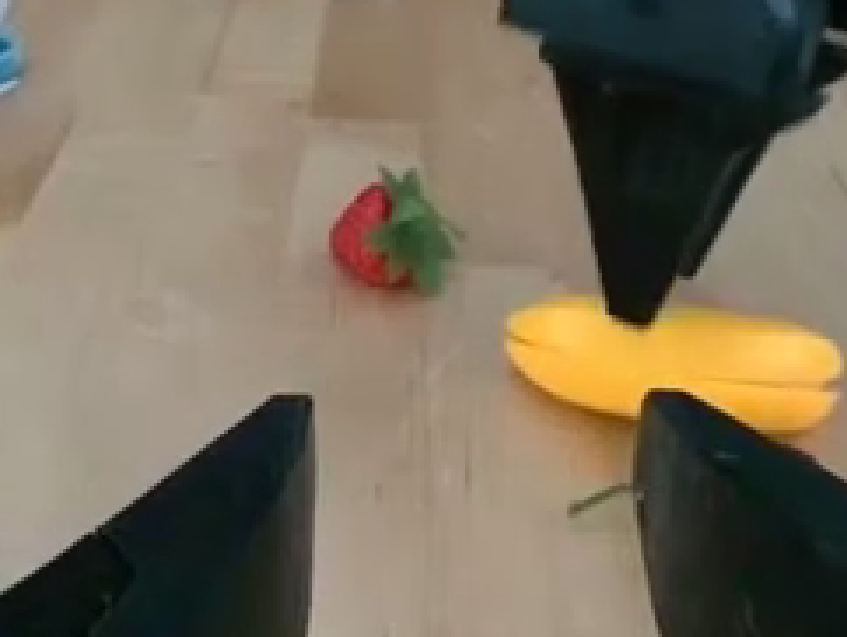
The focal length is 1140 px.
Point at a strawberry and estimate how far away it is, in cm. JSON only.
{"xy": [393, 243], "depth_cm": 35.7}
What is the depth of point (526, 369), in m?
0.32
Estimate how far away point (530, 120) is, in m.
0.47
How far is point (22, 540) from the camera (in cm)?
27.9
